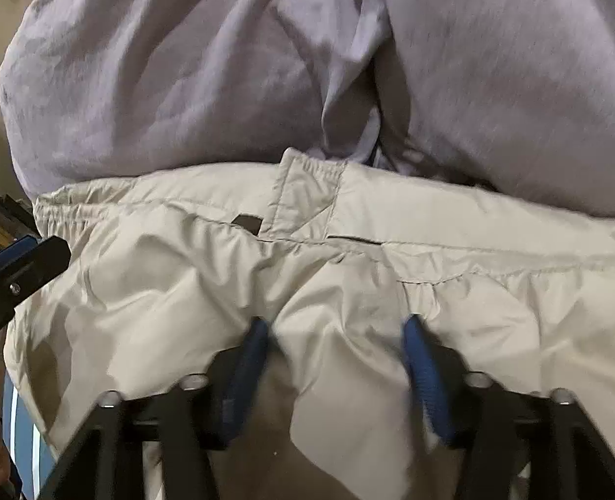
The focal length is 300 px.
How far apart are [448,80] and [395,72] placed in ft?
0.126

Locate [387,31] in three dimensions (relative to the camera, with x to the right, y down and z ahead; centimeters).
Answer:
(4.8, -14.1, 15.3)

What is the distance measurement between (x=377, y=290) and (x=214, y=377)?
71mm

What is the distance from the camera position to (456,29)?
107 millimetres

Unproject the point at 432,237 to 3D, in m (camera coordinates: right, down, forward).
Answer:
(0.059, -0.006, 0.134)

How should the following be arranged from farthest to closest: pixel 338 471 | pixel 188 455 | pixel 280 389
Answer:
pixel 280 389 → pixel 338 471 → pixel 188 455

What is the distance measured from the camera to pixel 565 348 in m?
0.094

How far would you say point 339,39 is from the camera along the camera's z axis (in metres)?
0.158

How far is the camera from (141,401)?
2.80 inches

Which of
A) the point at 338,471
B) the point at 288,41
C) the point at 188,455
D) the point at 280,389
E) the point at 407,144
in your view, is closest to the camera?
the point at 188,455

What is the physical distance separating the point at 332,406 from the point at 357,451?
19 mm

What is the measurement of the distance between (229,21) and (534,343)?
246mm

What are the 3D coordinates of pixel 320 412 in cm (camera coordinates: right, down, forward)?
(0.4, 5.7, 9.5)

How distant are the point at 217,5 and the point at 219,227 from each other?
14.6cm

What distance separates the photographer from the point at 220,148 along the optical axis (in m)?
0.210

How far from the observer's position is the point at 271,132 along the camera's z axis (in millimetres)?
201

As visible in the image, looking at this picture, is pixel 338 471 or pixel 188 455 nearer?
pixel 188 455

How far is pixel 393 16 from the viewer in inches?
5.37

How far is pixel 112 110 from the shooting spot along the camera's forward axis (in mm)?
196

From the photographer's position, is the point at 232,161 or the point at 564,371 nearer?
the point at 564,371

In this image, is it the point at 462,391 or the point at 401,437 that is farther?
the point at 401,437

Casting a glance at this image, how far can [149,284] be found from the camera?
13.6cm

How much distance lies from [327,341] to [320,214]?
2.72 inches
